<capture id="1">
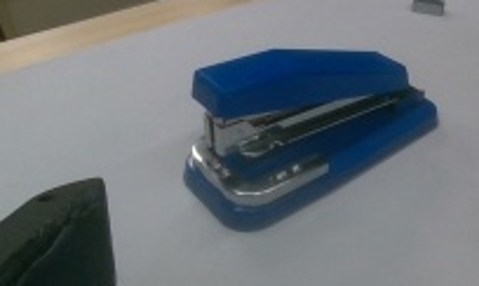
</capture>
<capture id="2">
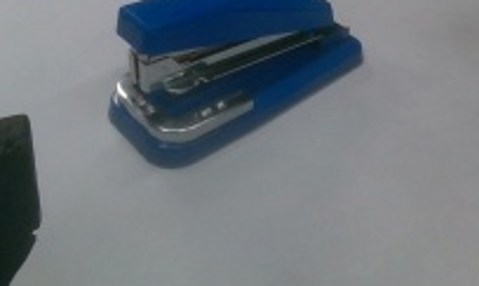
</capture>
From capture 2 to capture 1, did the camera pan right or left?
left

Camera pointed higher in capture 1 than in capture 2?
yes

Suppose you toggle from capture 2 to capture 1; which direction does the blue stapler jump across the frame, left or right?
right

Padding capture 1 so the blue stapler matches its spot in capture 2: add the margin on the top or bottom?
bottom

